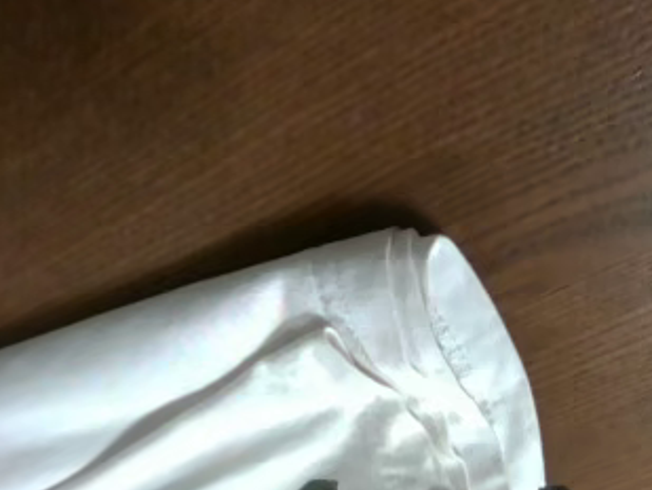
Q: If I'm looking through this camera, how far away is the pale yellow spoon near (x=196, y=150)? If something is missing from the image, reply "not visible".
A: not visible
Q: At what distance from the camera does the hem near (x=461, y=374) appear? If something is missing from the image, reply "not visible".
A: 17.5 cm.
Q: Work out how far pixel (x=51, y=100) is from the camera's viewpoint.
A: 18.2 cm.
